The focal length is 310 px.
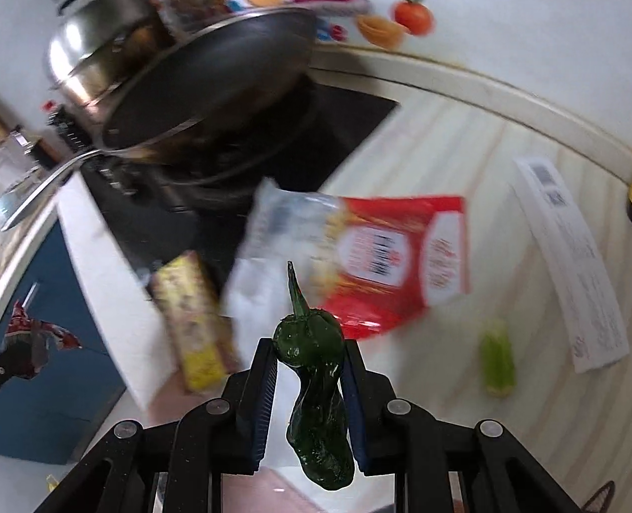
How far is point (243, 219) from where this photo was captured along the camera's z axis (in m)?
0.333

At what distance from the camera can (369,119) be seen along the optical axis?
1.220 feet

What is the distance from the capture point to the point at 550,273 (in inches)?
8.62

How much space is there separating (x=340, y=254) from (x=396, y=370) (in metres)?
0.109

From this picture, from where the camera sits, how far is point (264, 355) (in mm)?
109

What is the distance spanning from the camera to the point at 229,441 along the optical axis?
0.065 m

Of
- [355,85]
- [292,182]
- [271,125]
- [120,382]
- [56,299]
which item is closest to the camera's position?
[271,125]

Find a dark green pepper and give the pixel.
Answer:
[317, 380]

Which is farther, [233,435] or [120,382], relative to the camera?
[120,382]

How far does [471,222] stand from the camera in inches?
10.47

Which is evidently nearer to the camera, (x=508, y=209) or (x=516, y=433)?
(x=516, y=433)

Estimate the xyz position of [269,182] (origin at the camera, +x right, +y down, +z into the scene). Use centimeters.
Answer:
(-4.9, -7.9, 32.0)

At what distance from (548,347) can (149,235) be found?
47.1cm

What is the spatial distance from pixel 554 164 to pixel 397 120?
0.207 meters

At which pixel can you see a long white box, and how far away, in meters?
(570, 260), 0.188 meters

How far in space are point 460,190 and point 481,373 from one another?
0.180 metres

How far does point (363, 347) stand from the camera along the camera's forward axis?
9.38 inches

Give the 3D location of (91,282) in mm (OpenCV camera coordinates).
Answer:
(-346, 37, 384)

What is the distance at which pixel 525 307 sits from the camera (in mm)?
215
